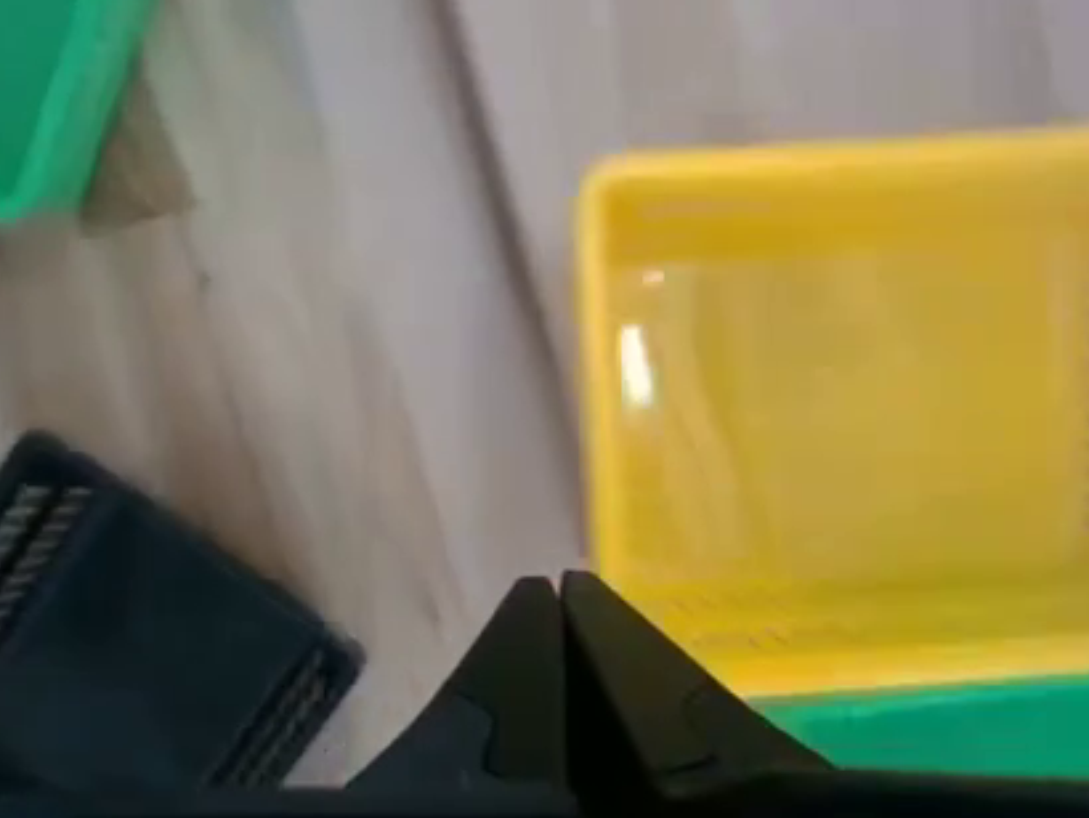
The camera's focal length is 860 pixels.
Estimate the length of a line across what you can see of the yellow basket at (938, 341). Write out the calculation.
Physical size ≈ 11.7 cm
Edge pixels: (933, 139), (967, 680)
Size in pixels = √((967 − 933)² + (680 − 139)²) = 542 px
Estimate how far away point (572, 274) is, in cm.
23.8
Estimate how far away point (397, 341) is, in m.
0.283
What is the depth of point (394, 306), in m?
0.282
